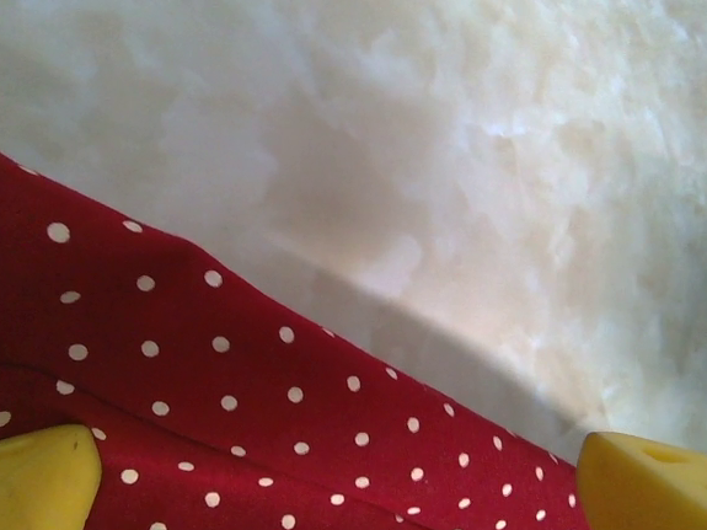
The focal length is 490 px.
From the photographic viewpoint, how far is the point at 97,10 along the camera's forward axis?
0.095m

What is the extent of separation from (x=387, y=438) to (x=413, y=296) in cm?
4.6

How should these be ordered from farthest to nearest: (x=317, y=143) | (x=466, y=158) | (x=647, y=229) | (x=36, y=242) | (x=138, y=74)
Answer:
(x=647, y=229) → (x=466, y=158) → (x=317, y=143) → (x=138, y=74) → (x=36, y=242)

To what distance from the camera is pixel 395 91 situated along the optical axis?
13.8 centimetres

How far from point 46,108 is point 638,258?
225mm

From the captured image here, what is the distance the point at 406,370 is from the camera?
0.142m

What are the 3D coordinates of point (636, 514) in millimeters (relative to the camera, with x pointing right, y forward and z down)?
(46, 78, 40)

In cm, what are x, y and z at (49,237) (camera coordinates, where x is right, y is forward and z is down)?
(-5.0, 7.7, -0.4)

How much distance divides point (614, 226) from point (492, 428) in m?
0.119

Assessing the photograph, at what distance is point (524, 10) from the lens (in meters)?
0.170

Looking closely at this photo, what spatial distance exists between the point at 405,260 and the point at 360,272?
16 millimetres

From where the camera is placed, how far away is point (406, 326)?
14.1 centimetres

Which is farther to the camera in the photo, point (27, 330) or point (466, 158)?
point (466, 158)

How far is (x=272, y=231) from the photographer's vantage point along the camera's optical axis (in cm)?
11.7

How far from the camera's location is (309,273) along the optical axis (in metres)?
0.123

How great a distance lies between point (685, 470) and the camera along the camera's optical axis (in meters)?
0.075

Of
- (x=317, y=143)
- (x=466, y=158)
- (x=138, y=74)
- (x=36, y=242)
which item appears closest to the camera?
(x=36, y=242)

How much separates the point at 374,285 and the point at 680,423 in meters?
0.204

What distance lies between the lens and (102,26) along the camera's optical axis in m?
0.096

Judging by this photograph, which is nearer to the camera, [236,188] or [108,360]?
[108,360]

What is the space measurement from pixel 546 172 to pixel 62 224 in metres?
0.157

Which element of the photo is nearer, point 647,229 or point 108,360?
point 108,360

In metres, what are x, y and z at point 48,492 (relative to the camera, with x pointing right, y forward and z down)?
(-0.051, 0.077, 0.038)
